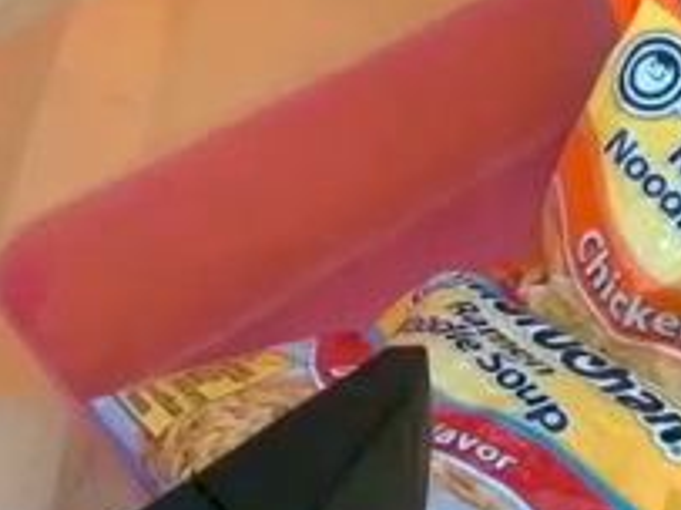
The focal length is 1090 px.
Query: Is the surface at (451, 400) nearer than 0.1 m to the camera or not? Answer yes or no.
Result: no
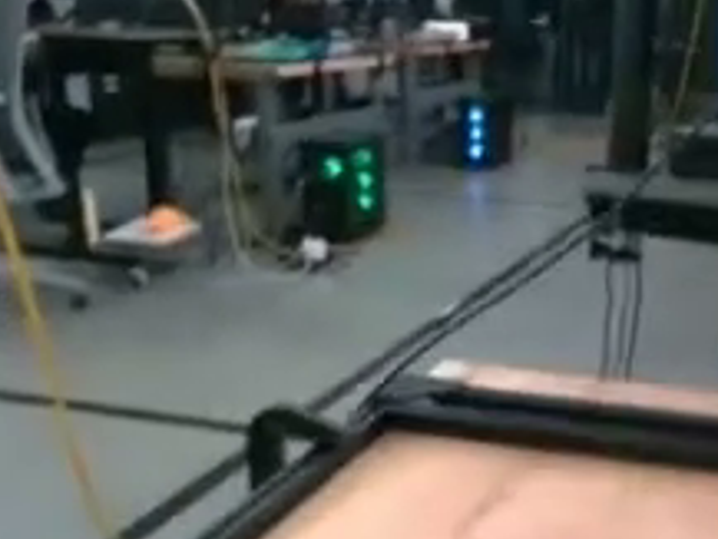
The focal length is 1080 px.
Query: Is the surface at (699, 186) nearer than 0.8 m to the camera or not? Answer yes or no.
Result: no
